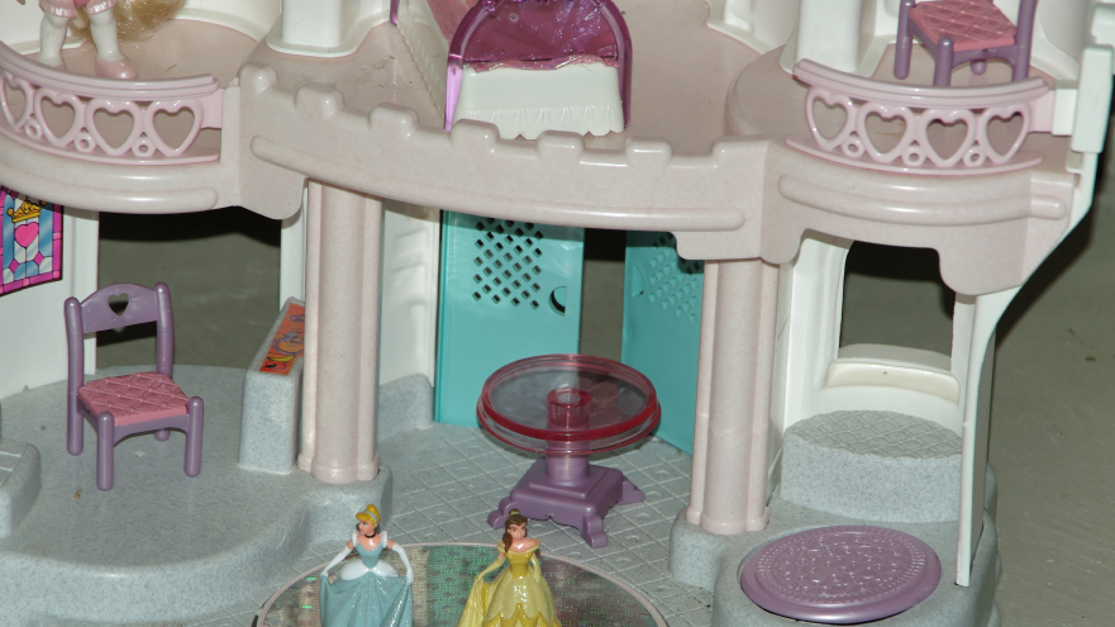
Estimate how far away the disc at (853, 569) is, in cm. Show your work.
Endpoints: (741, 574), (940, 574)
Real span ≈ 9.8 cm
Span in pixels = 940 - 741 = 199 px
Focal length ≈ 7090 px
Distance = focal length · real span / span in pixels = 7090 · 9.8 / 199 = 349.2 cm
